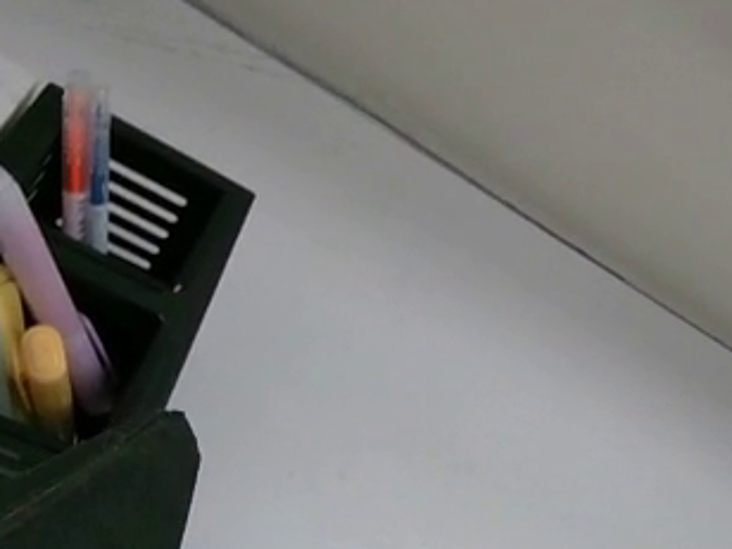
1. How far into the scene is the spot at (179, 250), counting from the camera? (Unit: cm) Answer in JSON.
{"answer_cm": 50.2}
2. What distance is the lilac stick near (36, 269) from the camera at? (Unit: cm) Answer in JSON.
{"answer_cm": 37.6}
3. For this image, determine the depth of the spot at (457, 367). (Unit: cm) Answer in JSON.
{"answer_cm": 67.8}
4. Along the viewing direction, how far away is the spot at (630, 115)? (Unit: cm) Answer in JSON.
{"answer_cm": 79.6}
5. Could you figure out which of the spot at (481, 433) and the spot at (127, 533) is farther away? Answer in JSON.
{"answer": "spot at (481, 433)"}
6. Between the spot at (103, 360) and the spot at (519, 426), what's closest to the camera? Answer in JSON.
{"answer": "spot at (103, 360)"}
